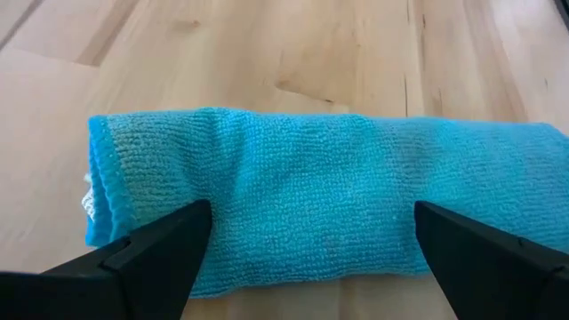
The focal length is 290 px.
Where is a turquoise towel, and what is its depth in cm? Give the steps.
Pixel: (313, 181)
Endpoints: (327, 115), (327, 278)
Size in the image = 278 - 115 = 163 px
Physical size ≈ 6.3 cm
Depth = focal length × physical size / size in the image = 290 × 6.3 / 163 = 11.2 cm
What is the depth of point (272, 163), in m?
0.106
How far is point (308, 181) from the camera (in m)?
0.108
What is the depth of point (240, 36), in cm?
16.5
